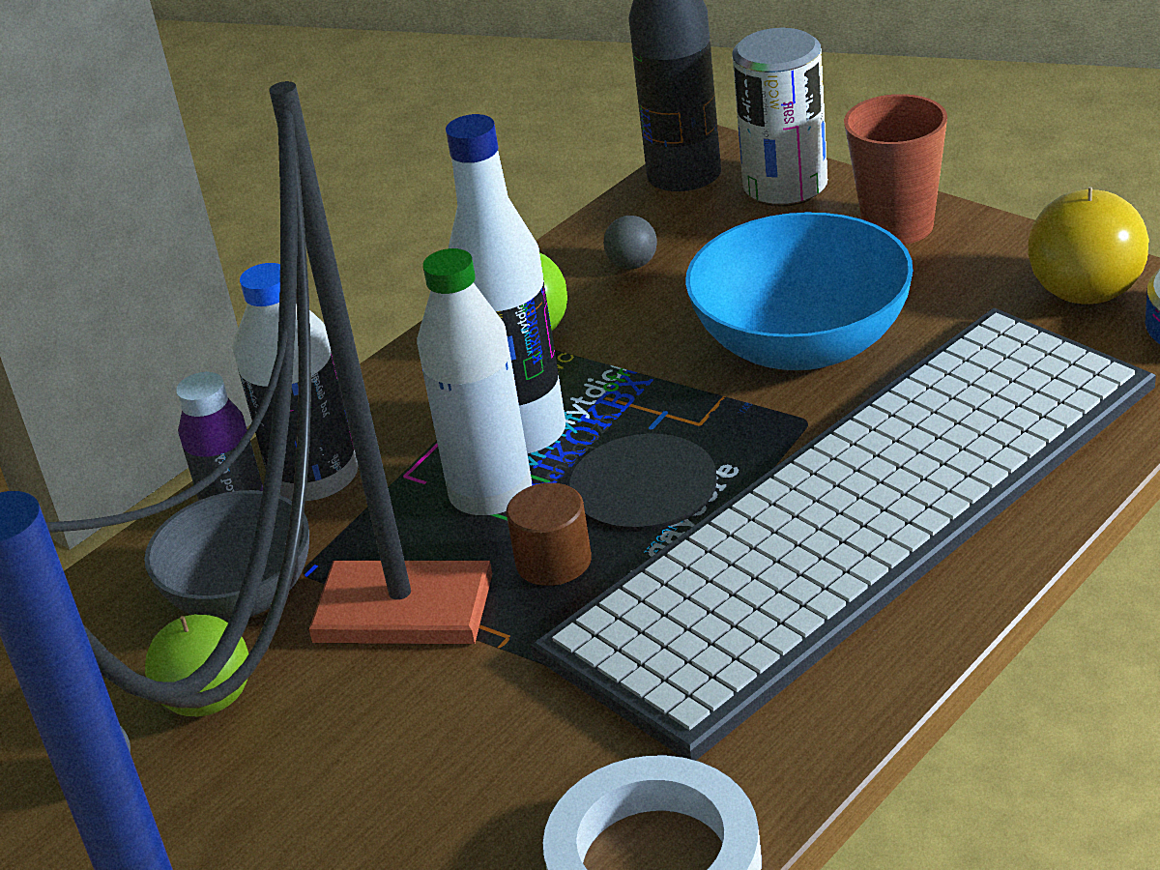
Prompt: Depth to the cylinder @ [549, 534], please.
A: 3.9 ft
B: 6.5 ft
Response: A

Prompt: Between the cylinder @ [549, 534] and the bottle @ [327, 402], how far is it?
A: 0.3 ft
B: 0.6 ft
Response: B

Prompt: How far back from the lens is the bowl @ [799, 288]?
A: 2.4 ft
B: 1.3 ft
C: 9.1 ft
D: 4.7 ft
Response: D

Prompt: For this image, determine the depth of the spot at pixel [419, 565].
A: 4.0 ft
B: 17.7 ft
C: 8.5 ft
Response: A

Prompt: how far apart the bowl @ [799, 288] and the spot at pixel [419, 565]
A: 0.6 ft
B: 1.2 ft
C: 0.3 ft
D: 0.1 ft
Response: B

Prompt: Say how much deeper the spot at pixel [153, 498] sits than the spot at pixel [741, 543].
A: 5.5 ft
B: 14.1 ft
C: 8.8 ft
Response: A

